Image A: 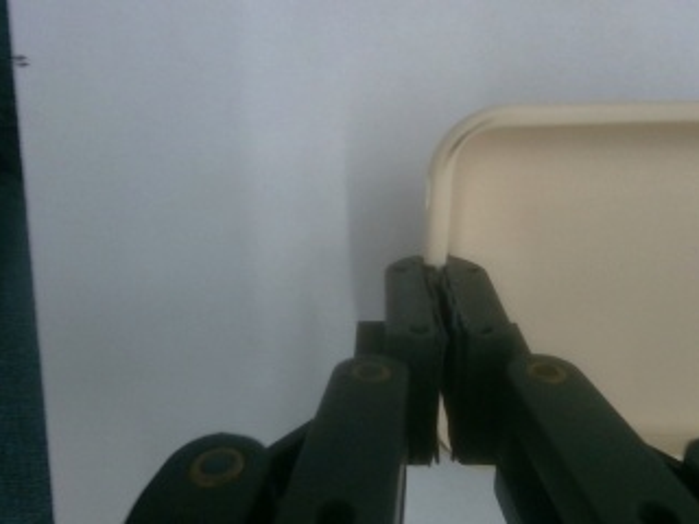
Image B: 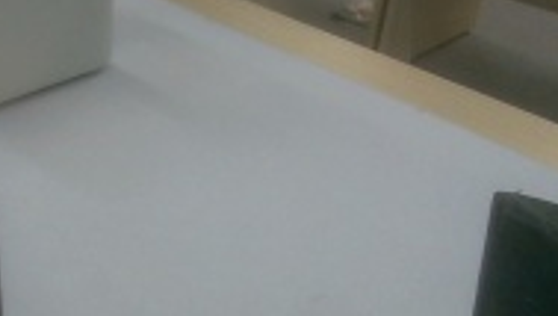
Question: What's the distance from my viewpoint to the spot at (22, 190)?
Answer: 32.5 centimetres

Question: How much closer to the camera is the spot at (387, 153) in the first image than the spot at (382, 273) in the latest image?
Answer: 17.1 centimetres

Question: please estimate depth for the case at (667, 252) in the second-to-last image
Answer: 12.3 centimetres

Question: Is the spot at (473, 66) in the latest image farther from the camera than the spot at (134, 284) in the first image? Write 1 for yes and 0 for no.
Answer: 1

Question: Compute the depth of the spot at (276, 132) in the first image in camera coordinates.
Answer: 13.5 centimetres

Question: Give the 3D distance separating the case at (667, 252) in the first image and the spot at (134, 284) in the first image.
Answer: 14.7 centimetres

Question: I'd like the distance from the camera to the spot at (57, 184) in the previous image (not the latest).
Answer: 13.3 centimetres

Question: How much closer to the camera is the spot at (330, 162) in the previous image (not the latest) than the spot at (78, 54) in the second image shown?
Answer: 27.7 centimetres

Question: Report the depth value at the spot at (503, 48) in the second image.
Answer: 229.3 centimetres

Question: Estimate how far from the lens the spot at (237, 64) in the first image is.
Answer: 13.3 centimetres

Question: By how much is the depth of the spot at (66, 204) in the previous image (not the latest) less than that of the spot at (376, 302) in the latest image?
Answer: 15.9 centimetres

